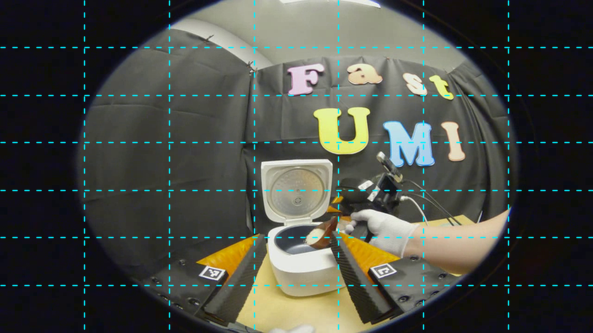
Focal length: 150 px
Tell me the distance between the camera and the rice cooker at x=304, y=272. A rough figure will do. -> About 272 millimeters.
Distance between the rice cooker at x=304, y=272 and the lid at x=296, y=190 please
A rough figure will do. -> About 320 millimeters.
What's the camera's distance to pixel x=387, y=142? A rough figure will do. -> About 768 millimeters.
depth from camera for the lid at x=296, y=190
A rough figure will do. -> About 523 millimeters.
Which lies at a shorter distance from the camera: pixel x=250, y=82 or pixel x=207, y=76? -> Pixel x=207, y=76.
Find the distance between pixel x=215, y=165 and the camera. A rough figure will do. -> About 783 millimeters.
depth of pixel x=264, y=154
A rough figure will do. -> About 974 millimeters.
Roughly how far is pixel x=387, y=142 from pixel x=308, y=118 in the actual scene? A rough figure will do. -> About 538 millimeters.
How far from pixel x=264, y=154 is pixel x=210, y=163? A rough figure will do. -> About 365 millimeters.
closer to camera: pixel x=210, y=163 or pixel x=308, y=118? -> Pixel x=210, y=163.
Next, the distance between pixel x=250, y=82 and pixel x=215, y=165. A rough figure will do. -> About 888 millimeters.
